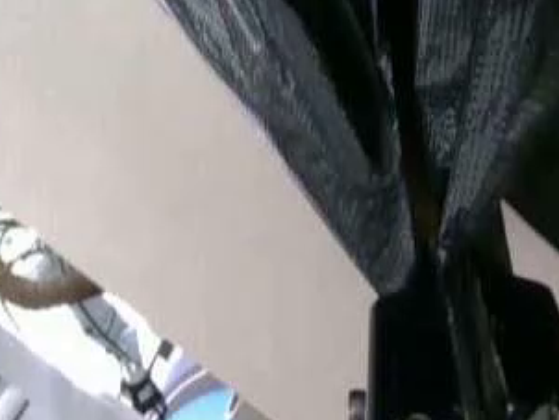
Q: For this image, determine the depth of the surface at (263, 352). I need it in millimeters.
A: 559
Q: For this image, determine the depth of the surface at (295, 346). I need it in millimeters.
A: 533
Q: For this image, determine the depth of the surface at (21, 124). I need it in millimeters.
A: 540
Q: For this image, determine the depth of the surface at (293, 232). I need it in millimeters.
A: 456
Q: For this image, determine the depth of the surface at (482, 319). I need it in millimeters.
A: 110
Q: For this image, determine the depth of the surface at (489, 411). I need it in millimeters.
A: 95
